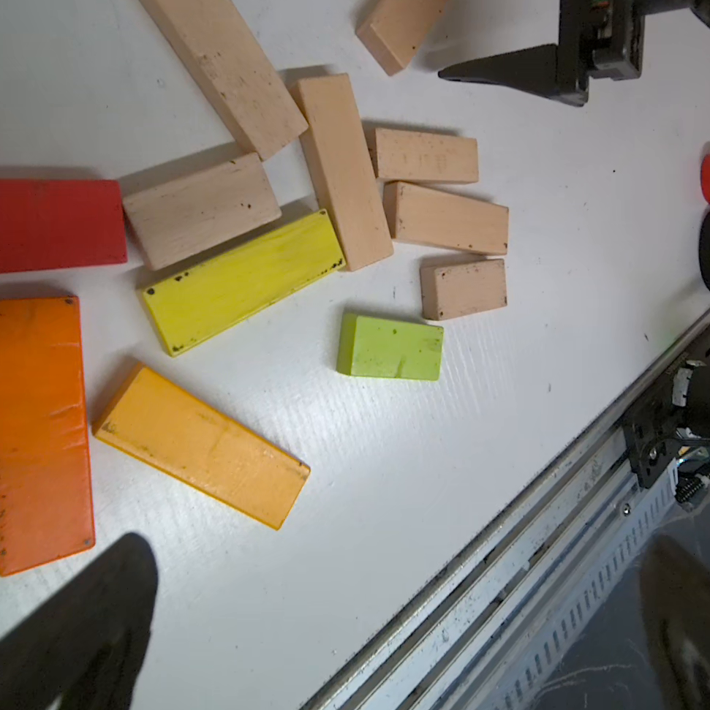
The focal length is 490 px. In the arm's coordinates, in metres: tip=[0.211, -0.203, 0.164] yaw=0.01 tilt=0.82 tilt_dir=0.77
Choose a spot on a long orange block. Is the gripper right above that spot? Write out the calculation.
Long orange block: at (32, 350)
Spot straight below the gripper: (198, 430)
Error right in the picture: about -0.057 m
Error up in the picture: about 0.033 m
Picture right, in the arm's axes = (cos(yaw), sin(yaw)) = (cos(0.01), sin(0.01)) = (1.000, 0.010)
Picture up, in the arm's axes = (-sin(yaw), cos(yaw)) = (-0.010, 1.000)
Move = error right * picture right + error up * picture up = -0.057 * (1.000, 0.010) + 0.033 * (-0.010, 1.000) = (-0.057, 0.032) m
Goal = tip + move = (0.211, -0.203) + (-0.057, 0.032) = (0.154, -0.171) m
Distance to move = sqrt((-0.057)^2 + 0.032^2) = 0.065 m
Lined up (within 0.02 m)? 0.065 >= 0.02, so no
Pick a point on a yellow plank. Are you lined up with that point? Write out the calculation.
Yellow plank: at (169, 429)
Spot straight below the gripper: (198, 430)
Error right in the picture: about -0.012 m
Error up in the picture: about 0.001 m
Picture right, in the arm's axes = (cos(yaw), sin(yaw)) = (cos(0.01), sin(0.01)) = (1.000, 0.010)
Picture up, in the arm's axes = (-sin(yaw), cos(yaw)) = (-0.010, 1.000)
Move = error right * picture right + error up * picture up = -0.012 * (1.000, 0.010) + 0.001 * (-0.010, 1.000) = (-0.012, 0.001) m
Goal = tip + move = (0.211, -0.203) + (-0.012, 0.001) = (0.199, -0.202) m
Distance to move = sqrt((-0.012)^2 + 0.001^2) = 0.012 m
Lined up (within 0.02 m)? 0.012 < 0.02, so yes
